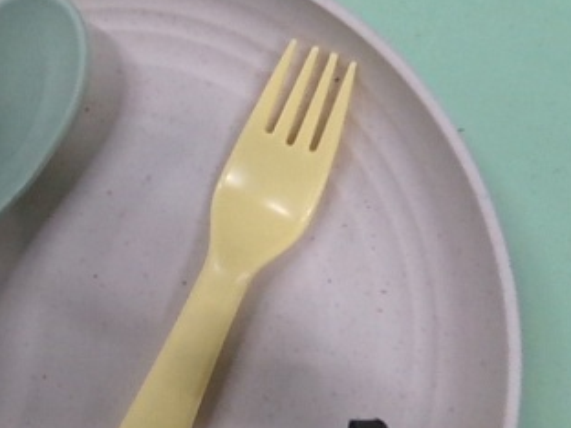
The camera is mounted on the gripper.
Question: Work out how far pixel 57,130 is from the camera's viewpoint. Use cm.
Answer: 16.9 cm

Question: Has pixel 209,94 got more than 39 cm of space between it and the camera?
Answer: no

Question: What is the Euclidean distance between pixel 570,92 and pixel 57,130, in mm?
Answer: 130 mm

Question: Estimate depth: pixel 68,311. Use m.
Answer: 0.183 m

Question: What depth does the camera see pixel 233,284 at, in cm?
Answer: 17.6 cm

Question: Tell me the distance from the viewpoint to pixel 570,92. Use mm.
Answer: 190 mm

